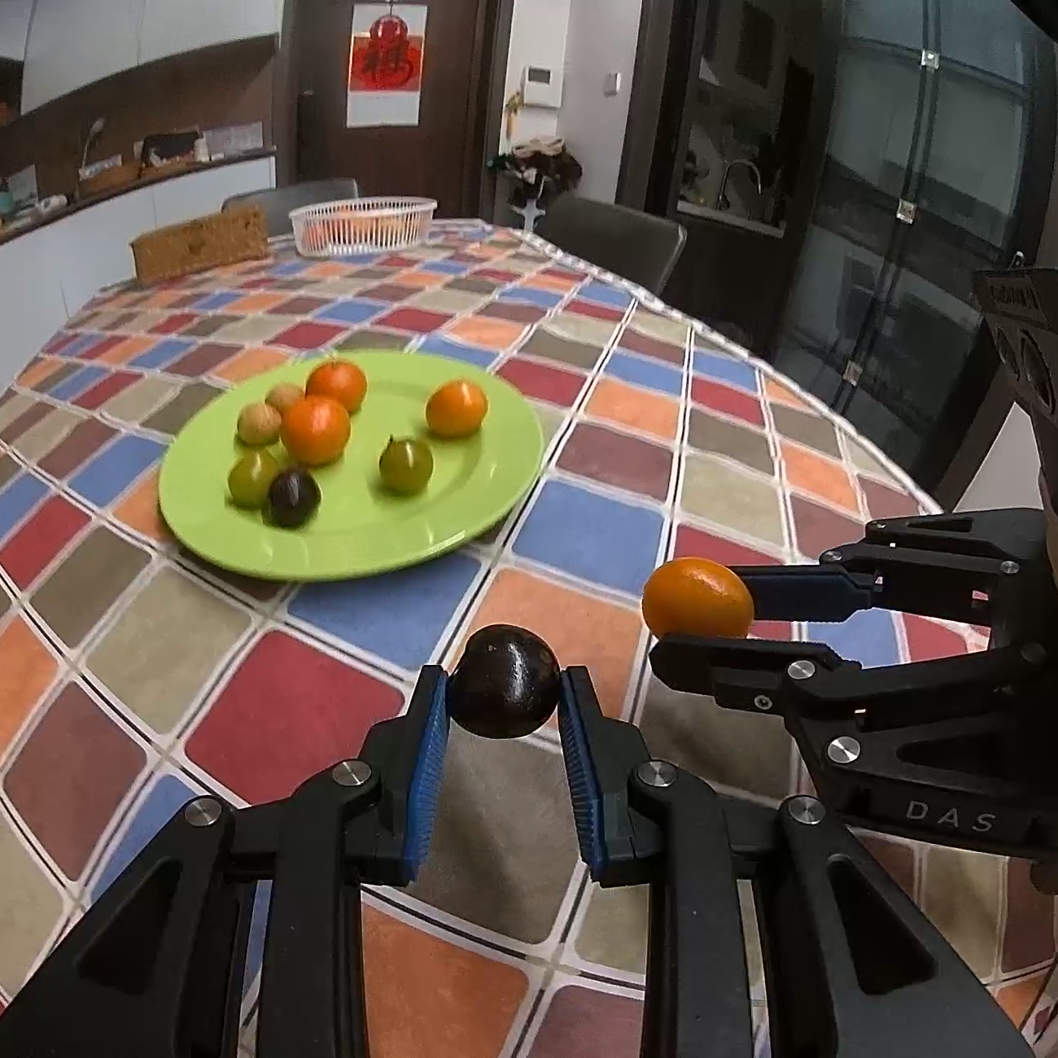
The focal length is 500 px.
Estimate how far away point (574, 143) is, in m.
1.66
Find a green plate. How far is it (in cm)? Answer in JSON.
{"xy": [493, 487], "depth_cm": 24.6}
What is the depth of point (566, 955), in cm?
11.8
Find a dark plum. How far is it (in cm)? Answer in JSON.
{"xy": [504, 692], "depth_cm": 11.4}
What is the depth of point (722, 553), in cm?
25.3
